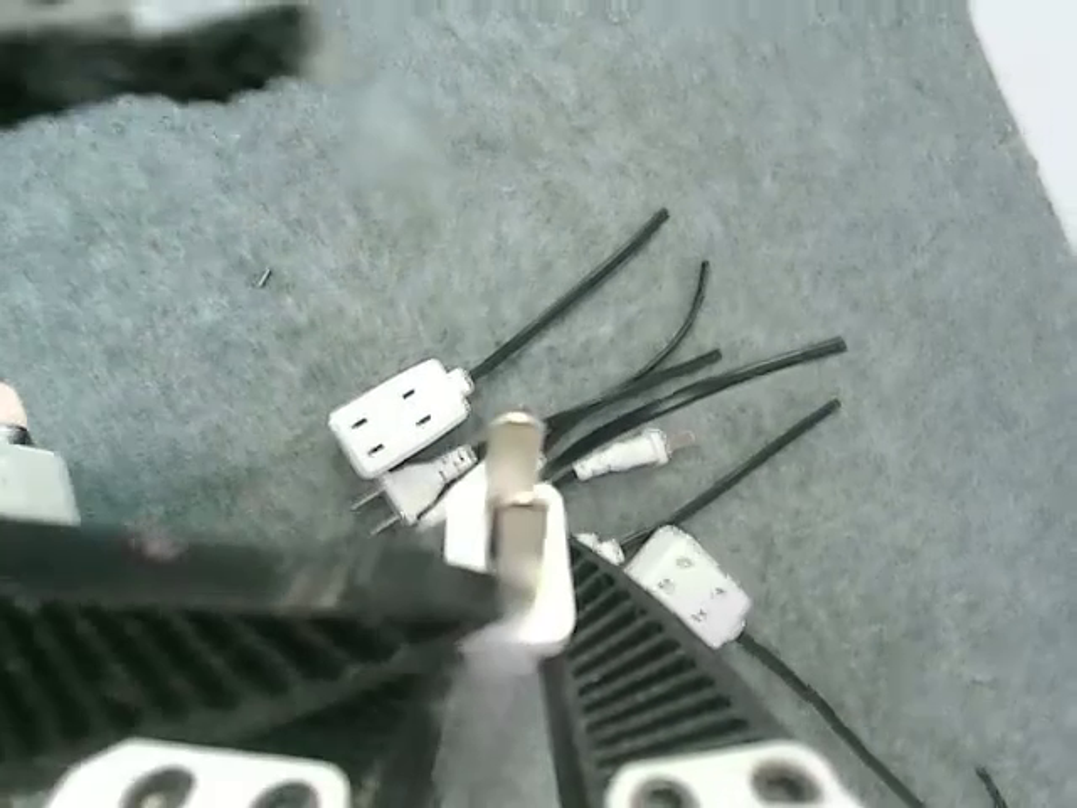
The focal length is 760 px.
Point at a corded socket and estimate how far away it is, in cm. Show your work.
Location: (421, 404)
Opposite edges: (345, 450), (468, 377)
Apparent size = sqrt((468 - 345)**2 + (450 - 377)**2) = 143 px
True size ~ 5.7 cm
Depth = focal length * true size / apparent size = 760 * 5.7 / 143 = 30.3 cm
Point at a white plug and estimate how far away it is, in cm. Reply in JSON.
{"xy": [652, 446], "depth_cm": 32.1}
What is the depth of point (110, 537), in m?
0.075
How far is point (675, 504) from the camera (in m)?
0.340
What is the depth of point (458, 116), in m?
0.341
